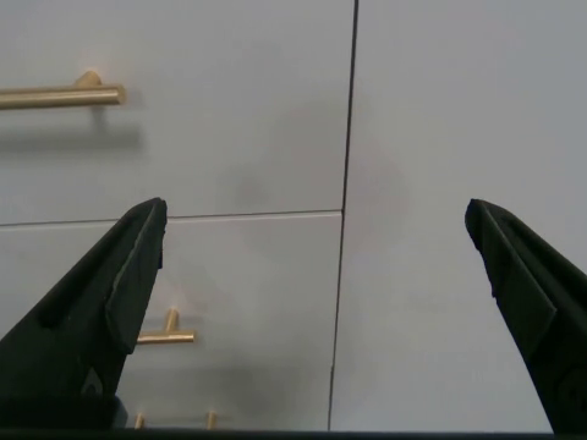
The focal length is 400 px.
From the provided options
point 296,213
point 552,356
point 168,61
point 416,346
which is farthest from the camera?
point 416,346

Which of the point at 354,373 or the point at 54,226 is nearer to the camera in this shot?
the point at 54,226

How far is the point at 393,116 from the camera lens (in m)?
0.290

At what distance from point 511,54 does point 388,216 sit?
15.1cm

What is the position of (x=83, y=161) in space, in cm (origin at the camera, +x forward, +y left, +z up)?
(28.3, 15.0, 4.2)

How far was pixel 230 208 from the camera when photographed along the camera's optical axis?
1.063ft

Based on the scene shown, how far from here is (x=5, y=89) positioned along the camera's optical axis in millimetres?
226

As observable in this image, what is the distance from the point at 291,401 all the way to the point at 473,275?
12.04 inches

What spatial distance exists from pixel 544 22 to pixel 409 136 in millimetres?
108

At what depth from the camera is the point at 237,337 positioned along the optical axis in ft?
1.443

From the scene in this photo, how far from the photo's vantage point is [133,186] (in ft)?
0.990

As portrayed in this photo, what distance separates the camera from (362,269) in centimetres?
38.5

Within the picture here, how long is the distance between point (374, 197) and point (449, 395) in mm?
374

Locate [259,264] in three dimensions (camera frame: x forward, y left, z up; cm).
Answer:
(36.7, 3.1, -4.1)

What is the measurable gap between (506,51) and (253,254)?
247 millimetres

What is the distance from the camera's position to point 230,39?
24.0 centimetres

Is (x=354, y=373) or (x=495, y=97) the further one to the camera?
(x=354, y=373)

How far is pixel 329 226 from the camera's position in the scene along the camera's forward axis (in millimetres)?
347

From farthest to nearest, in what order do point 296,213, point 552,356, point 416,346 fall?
point 416,346
point 296,213
point 552,356

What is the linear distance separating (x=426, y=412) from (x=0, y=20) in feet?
2.120

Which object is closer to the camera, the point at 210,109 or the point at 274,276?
the point at 210,109

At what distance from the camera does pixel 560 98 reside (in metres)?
0.293

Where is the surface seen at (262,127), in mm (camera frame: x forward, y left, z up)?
(282, 22, 66)
